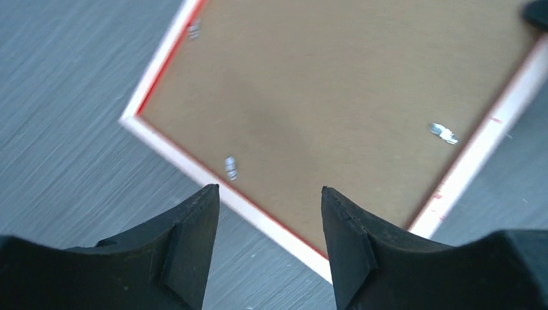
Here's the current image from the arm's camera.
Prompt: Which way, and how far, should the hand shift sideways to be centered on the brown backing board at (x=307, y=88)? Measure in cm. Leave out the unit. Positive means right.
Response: 3.9

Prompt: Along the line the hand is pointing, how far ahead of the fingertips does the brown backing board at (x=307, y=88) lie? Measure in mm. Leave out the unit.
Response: 170

